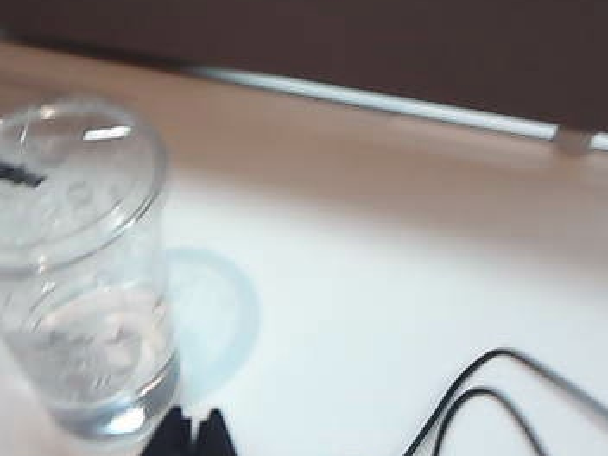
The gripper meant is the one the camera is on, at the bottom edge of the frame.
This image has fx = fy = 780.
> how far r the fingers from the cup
20.9 centimeters
